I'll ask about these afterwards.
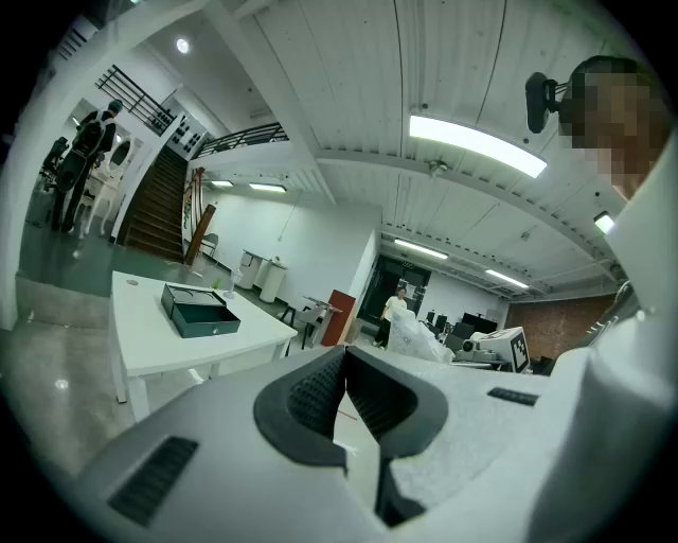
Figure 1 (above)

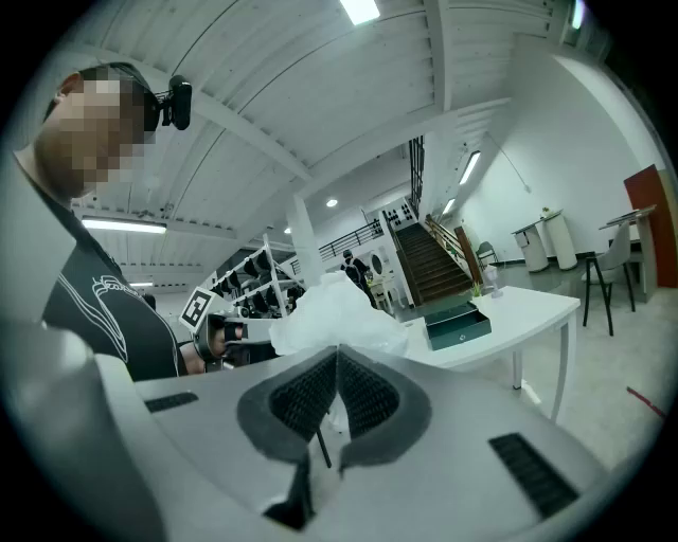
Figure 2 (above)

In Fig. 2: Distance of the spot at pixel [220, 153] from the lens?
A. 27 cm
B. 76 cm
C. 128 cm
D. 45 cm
C. 128 cm
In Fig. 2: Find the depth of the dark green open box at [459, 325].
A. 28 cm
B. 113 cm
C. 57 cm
C. 57 cm
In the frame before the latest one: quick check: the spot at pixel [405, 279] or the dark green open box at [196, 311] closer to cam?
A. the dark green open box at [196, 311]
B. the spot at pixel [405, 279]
A. the dark green open box at [196, 311]
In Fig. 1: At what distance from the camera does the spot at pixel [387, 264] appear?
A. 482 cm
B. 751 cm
A. 482 cm
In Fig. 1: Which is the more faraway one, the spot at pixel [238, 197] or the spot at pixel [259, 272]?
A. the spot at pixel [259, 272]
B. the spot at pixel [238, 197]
B. the spot at pixel [238, 197]
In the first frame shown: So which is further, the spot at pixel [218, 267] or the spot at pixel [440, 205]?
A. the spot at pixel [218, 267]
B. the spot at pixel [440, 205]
A. the spot at pixel [218, 267]
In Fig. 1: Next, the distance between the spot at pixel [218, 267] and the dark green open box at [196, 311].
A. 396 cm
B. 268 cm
A. 396 cm
